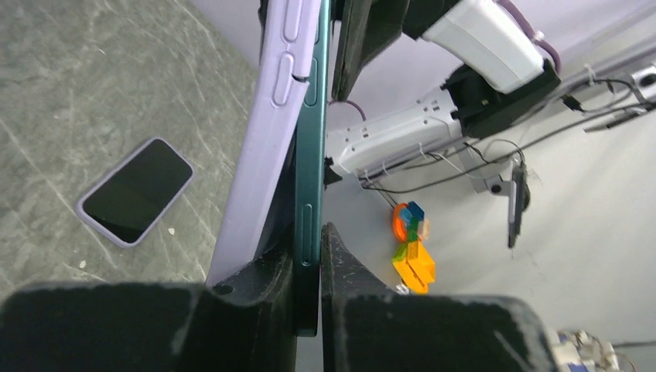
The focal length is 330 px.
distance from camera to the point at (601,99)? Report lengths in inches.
25.4 inches or so.
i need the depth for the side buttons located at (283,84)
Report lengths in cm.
Roughly 8.1 centimetres.
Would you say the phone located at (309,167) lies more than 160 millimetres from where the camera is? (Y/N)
N
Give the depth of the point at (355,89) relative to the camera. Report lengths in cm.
Looks like 76.1 centimetres.
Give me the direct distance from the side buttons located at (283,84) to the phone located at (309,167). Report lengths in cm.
It comes to 2.3 centimetres.
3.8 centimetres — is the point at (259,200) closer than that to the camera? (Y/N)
N
